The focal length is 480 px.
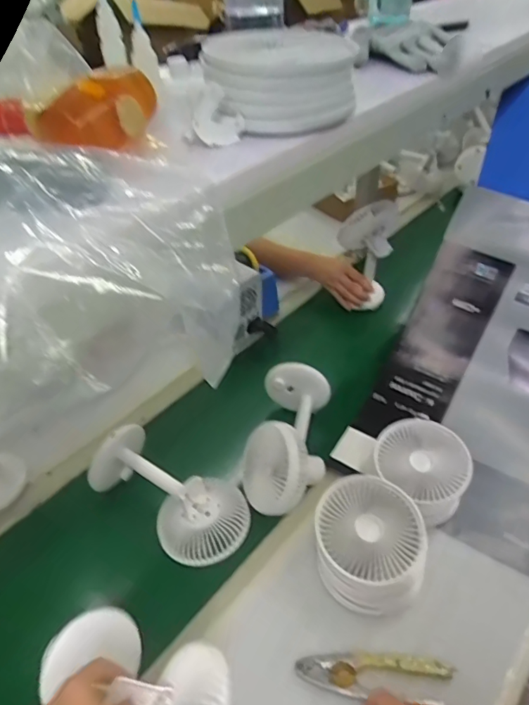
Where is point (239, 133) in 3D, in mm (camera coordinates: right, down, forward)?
(-21, -186, 410)

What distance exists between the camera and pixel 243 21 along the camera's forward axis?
1.675 ft

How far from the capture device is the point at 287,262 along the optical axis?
1077 mm

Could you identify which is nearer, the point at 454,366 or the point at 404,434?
the point at 404,434

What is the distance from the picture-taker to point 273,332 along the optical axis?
1033 millimetres

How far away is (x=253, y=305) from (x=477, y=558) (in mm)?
577

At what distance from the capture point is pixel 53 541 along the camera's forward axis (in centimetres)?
82.7

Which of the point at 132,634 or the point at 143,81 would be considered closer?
the point at 143,81

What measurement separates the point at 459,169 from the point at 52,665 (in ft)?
4.73

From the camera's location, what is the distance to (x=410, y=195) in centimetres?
145.1

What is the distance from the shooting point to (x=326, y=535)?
0.59 meters

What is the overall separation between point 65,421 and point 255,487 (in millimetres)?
334

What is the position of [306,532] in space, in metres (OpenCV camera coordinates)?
(0.063, 0.272, 0.728)

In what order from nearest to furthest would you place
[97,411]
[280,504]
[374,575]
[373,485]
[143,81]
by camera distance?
1. [143,81]
2. [374,575]
3. [373,485]
4. [280,504]
5. [97,411]

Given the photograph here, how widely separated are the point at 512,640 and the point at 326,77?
69.1cm

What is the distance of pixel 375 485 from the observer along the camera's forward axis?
627 mm

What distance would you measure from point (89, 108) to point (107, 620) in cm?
53.0

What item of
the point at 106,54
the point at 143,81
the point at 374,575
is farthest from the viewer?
the point at 374,575

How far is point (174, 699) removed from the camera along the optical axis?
1.411 ft

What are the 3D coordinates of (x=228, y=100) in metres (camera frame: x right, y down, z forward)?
(-0.030, -0.211, 0.403)

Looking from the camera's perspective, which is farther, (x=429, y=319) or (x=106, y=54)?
(x=429, y=319)

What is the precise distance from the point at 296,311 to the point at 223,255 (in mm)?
798

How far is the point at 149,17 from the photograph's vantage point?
241.3 cm
